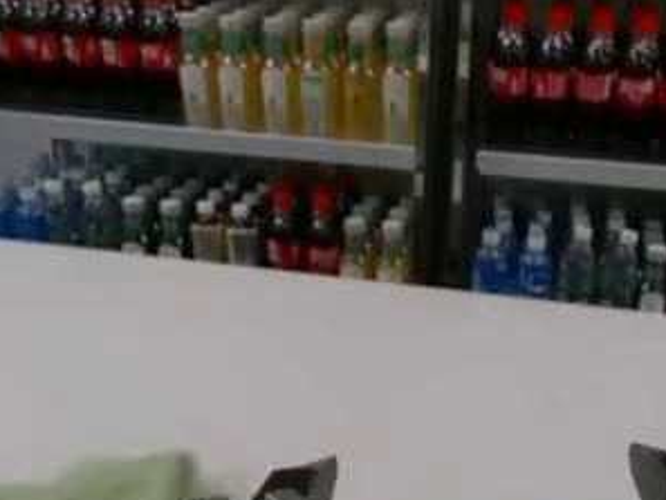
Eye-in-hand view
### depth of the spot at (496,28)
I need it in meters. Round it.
1.2 m

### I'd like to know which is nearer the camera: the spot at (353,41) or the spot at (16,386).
the spot at (16,386)

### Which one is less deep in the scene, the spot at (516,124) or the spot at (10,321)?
the spot at (10,321)

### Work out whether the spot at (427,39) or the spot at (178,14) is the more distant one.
the spot at (178,14)

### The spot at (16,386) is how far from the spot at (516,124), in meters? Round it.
1.0 m

